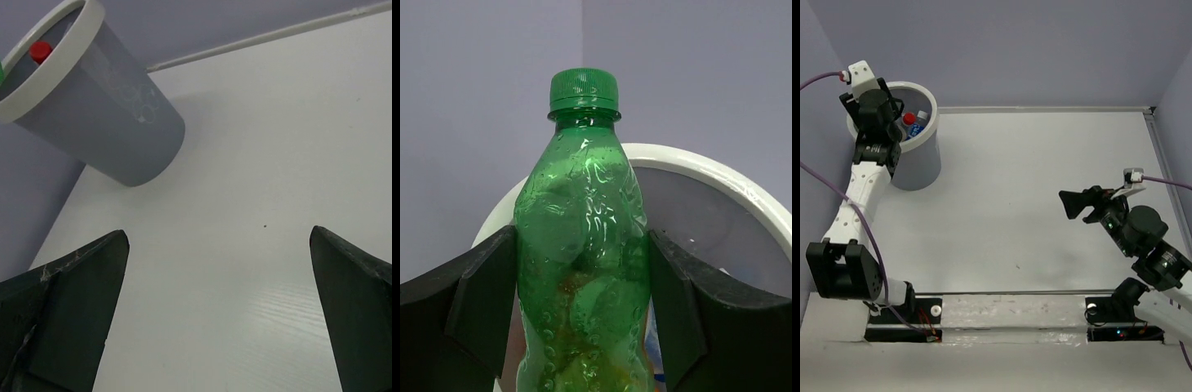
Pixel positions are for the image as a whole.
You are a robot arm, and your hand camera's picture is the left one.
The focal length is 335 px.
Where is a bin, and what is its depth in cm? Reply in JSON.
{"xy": [106, 114], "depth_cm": 52.3}
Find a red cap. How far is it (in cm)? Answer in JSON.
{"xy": [39, 51], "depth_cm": 47.8}
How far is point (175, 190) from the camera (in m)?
0.600
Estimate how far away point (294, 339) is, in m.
0.368
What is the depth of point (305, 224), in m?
0.432
